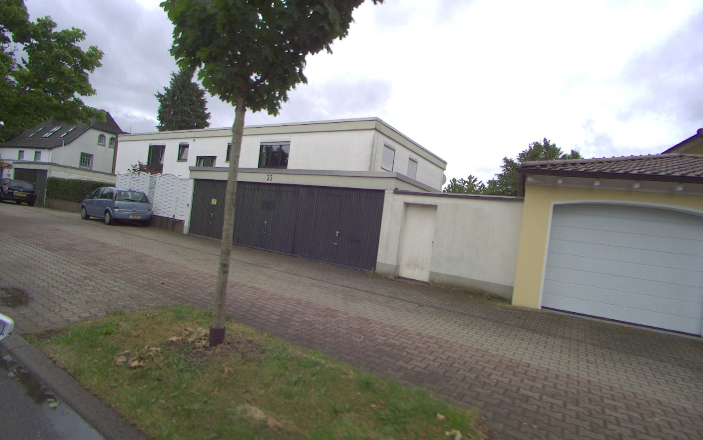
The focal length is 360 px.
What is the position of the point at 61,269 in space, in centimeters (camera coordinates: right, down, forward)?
(-529, 70, 655)

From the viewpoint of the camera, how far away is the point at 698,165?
801cm

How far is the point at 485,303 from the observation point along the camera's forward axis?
303 inches

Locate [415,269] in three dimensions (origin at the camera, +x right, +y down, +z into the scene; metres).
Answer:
(1.69, 1.05, 9.87)

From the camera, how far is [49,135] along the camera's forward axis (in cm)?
4371

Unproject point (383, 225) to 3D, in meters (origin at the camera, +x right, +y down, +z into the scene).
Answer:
(0.87, -0.13, 10.19)

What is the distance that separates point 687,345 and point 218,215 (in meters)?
14.0

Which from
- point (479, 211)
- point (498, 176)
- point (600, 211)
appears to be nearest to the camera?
point (600, 211)

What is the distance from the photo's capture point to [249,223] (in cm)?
1339

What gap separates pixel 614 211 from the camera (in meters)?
7.30

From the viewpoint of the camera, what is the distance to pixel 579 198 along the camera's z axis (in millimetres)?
7250

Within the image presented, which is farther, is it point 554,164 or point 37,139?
point 37,139

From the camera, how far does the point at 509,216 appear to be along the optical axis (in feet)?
27.7

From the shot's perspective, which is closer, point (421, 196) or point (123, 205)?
point (421, 196)

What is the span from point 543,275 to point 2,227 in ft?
50.6

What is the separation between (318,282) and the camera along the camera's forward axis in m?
8.05

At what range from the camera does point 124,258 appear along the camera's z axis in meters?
8.28

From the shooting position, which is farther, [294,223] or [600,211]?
[294,223]

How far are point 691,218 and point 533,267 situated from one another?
2.91 metres

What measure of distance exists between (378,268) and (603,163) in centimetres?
590

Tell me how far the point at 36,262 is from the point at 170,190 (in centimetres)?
1032

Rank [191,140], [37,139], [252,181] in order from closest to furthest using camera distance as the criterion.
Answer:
[252,181], [191,140], [37,139]

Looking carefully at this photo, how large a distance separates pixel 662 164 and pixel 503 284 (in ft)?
13.5
